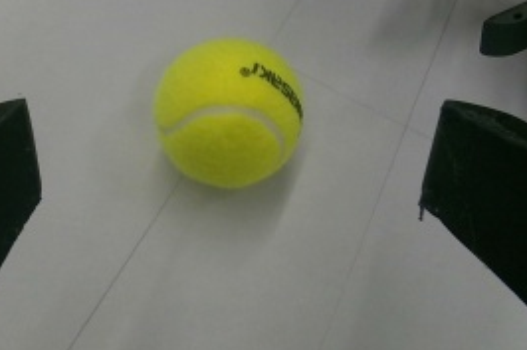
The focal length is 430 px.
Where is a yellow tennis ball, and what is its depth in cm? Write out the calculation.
Location: (228, 107)
Edges: (155, 113), (302, 113)
Span in pixels = 302 - 155 = 147 px
Actual span ~ 6.1 cm
Distance from the camera = focal length * actual span / span in pixels = 430 * 6.1 / 147 = 17.8 cm
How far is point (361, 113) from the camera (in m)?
0.248
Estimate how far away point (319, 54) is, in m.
0.266
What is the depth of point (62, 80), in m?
0.235
